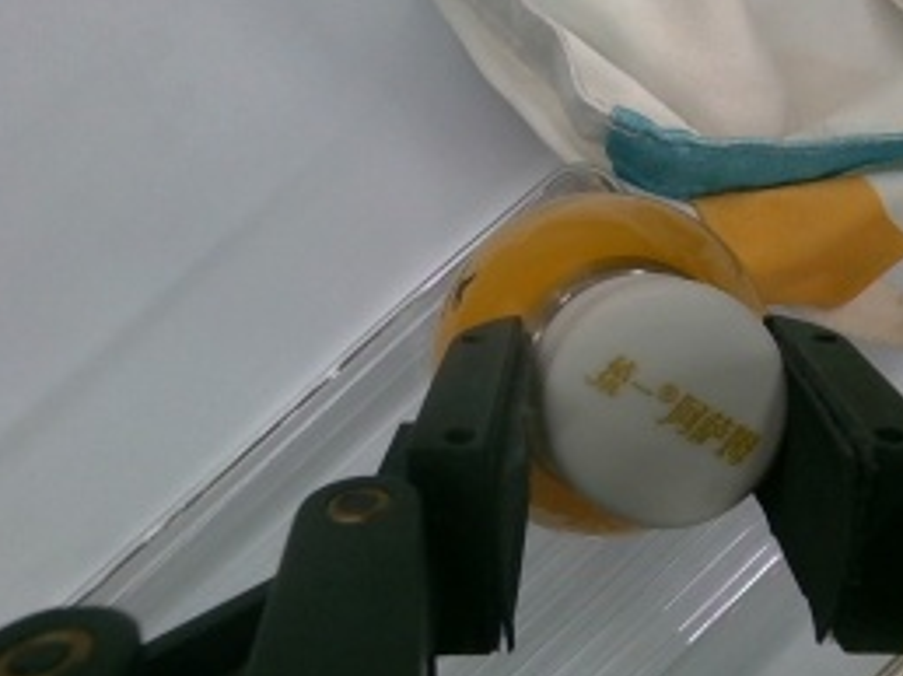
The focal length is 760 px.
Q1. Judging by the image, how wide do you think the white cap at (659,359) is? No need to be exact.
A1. 3 centimetres, roughly.

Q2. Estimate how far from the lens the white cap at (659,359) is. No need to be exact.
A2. Looks like 9 centimetres.

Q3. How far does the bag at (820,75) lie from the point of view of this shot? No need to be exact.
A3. Its depth is about 26 centimetres.

